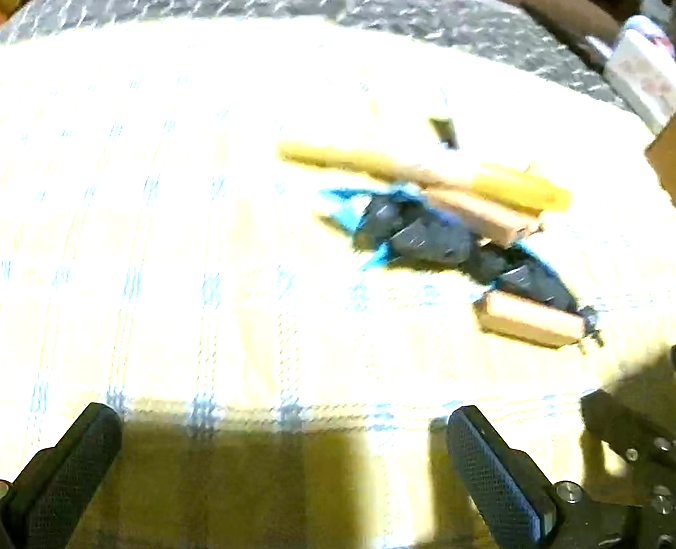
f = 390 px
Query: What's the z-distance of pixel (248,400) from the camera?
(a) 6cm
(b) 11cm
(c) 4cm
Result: b
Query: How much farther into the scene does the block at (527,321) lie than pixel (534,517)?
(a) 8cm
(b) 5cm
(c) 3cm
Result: a
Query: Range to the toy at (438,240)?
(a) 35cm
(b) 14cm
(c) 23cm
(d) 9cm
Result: b
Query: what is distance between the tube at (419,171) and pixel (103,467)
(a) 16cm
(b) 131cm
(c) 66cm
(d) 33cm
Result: a
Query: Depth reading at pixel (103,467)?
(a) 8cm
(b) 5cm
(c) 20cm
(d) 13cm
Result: a
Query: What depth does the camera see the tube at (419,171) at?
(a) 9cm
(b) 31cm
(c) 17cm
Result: c
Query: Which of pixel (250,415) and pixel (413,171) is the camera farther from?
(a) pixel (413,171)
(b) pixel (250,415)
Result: a
